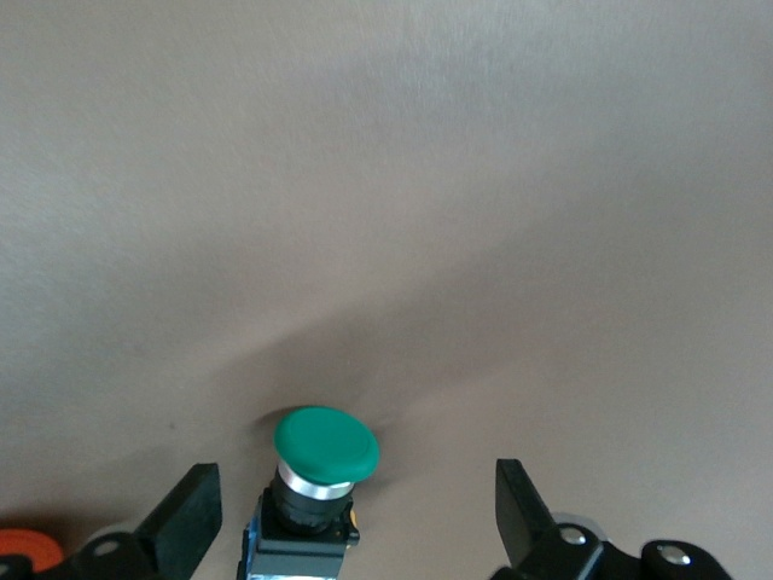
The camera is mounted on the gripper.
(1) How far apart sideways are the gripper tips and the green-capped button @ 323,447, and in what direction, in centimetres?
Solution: Left 1.3cm
